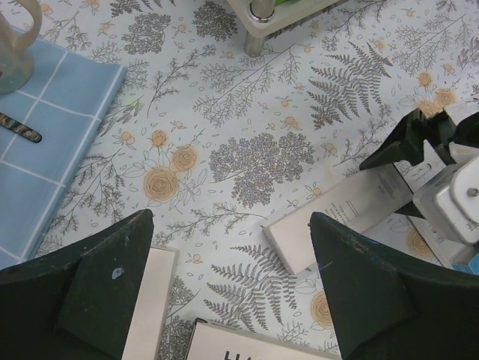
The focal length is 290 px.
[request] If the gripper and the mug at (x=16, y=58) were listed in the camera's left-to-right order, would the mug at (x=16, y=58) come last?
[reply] No
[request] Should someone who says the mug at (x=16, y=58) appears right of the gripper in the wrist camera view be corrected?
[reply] Yes
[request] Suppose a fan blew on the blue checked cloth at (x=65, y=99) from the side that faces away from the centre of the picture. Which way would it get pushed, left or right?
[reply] Right
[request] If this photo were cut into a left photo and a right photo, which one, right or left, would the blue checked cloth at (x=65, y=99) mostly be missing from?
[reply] Right
